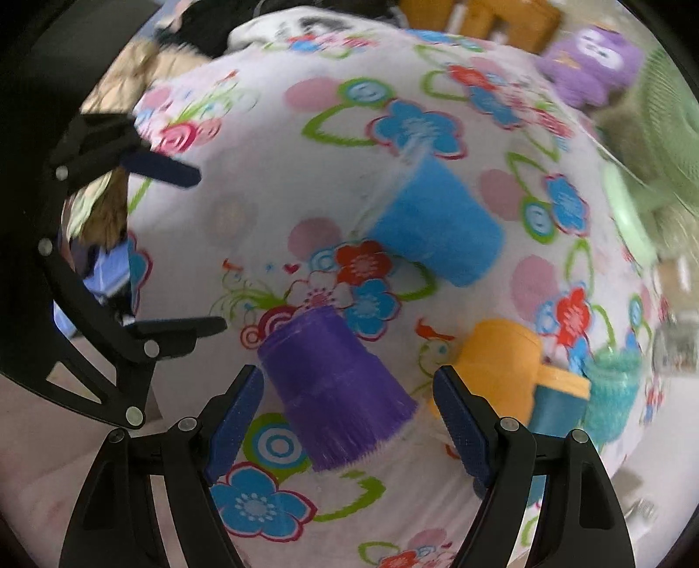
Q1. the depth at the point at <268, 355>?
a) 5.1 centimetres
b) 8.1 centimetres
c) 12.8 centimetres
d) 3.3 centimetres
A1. c

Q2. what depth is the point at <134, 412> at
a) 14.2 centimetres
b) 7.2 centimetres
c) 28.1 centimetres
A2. b

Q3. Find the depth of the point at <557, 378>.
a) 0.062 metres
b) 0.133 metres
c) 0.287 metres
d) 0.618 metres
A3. b

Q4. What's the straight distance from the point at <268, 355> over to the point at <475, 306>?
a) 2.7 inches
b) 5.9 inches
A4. b

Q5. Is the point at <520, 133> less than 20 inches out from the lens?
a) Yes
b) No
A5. a

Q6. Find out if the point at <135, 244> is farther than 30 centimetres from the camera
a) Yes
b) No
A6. b

